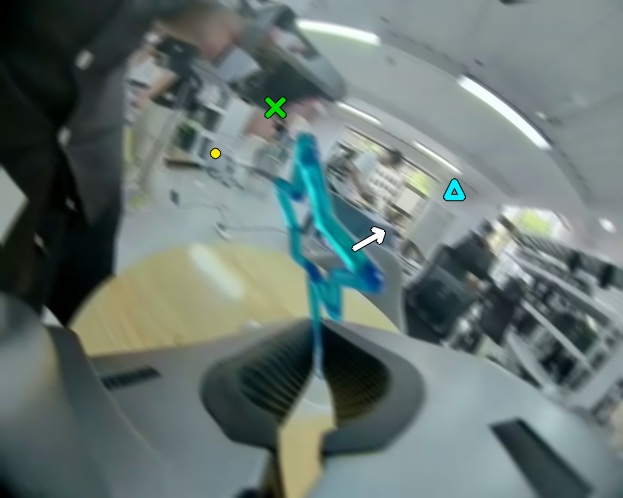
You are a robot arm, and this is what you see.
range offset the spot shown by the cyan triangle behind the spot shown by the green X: 4.1 meters.
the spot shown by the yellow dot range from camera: 2.7 meters.
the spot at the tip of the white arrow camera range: 1.7 meters.
